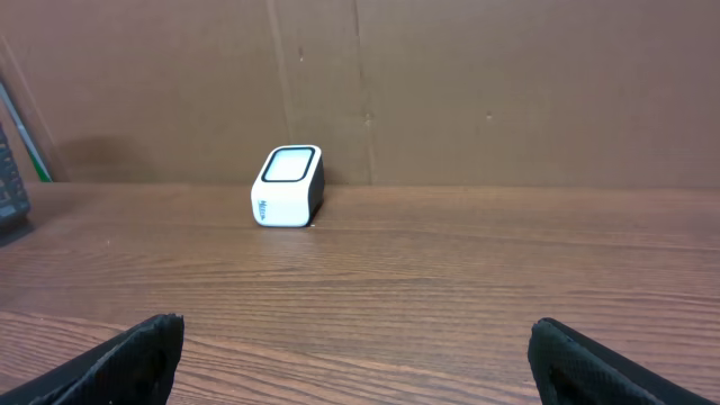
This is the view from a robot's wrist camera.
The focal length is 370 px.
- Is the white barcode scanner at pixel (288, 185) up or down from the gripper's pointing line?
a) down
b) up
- a) down
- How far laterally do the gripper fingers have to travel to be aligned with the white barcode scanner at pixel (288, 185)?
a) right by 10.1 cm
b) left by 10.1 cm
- b) left by 10.1 cm
